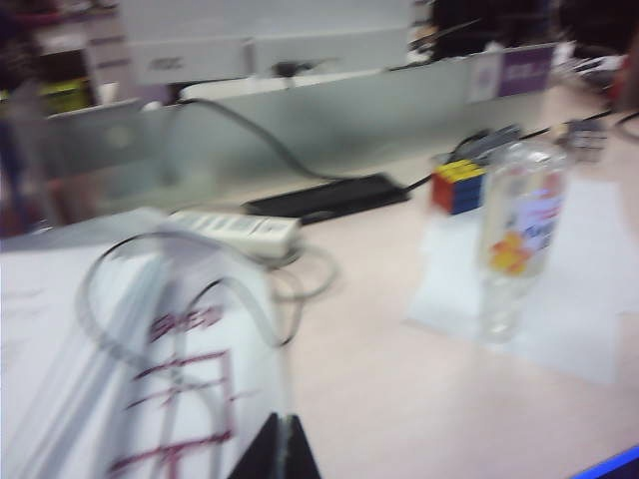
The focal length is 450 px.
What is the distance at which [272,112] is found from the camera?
0.742 metres

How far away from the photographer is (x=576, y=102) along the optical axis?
42.18 inches

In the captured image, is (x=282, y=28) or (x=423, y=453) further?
(x=282, y=28)

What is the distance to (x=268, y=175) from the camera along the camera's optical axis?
2.627 ft

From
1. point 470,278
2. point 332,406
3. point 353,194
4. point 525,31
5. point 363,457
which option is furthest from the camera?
point 525,31

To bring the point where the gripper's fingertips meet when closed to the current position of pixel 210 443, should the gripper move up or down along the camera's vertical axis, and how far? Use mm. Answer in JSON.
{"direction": "down", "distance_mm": 126}

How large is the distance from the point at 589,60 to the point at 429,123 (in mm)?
608

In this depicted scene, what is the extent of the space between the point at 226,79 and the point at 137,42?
0.166 metres

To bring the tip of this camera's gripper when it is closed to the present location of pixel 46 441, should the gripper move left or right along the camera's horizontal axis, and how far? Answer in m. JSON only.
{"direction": "left", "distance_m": 0.191}

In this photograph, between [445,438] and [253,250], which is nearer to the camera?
[445,438]

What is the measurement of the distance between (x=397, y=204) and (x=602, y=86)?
29.54 inches

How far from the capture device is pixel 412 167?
846mm

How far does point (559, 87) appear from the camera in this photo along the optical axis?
3.824 ft

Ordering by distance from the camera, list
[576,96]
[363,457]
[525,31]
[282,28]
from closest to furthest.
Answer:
1. [363,457]
2. [282,28]
3. [576,96]
4. [525,31]

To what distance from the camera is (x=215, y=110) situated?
706mm

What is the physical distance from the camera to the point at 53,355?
38.7 centimetres

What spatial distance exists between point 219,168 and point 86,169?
196mm

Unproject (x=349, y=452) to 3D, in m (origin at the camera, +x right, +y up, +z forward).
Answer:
(0.018, -0.179, 0.385)

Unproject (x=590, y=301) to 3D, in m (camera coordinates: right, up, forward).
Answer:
(0.298, -0.070, 0.518)

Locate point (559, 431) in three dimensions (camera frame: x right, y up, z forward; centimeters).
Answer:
(19.8, -16.4, 39.0)

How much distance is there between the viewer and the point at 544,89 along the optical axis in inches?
34.97

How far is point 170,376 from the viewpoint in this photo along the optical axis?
0.423 m

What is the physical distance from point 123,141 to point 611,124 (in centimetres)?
94.0

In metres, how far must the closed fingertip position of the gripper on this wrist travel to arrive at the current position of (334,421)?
0.340

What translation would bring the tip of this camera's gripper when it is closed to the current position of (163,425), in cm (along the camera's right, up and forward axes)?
(-12.9, -11.7, 28.7)

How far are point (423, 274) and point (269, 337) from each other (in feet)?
0.718

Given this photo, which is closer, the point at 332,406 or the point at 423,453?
the point at 423,453
